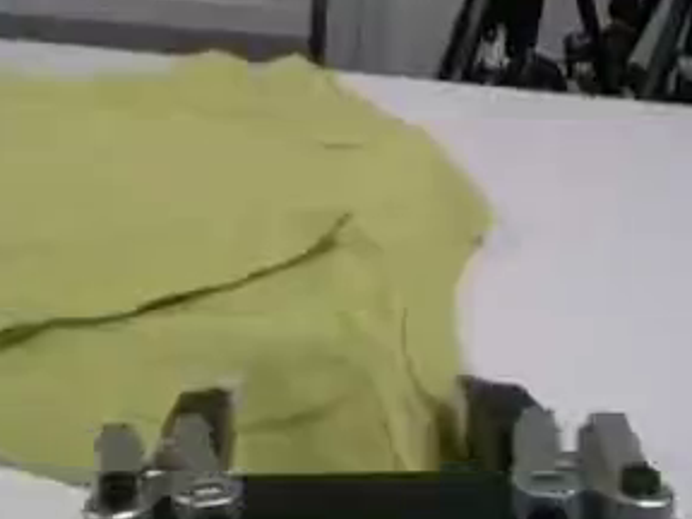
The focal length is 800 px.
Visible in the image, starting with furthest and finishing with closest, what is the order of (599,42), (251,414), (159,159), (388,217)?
(599,42) → (159,159) → (388,217) → (251,414)

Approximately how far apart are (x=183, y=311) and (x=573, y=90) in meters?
0.923

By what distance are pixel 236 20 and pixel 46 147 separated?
62.0 centimetres

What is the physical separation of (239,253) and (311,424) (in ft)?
0.345

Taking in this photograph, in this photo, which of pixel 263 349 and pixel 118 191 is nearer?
pixel 263 349

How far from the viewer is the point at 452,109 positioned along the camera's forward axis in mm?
504

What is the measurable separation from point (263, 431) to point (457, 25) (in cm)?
110.1

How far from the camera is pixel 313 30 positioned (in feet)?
2.931

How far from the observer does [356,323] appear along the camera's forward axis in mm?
285

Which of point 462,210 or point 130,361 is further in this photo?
point 462,210

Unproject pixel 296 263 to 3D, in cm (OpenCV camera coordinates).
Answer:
(-2.0, 0.1, 32.3)

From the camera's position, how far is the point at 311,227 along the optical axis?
13.58 inches

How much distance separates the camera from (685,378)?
0.273m

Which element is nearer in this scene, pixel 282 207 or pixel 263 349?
pixel 263 349

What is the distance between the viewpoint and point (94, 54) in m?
0.568

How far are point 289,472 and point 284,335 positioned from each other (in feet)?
0.209

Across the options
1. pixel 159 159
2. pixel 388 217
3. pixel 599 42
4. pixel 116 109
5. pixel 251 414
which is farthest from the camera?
pixel 599 42

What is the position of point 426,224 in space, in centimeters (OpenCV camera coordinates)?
(3.6, -1.6, 36.0)

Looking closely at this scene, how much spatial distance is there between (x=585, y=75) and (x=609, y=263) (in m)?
0.841

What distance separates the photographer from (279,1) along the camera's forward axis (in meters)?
0.992

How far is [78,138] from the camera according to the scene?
42.8cm

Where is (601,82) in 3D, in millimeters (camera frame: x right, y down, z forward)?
(351, -243, 1091)

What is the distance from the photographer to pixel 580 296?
315mm
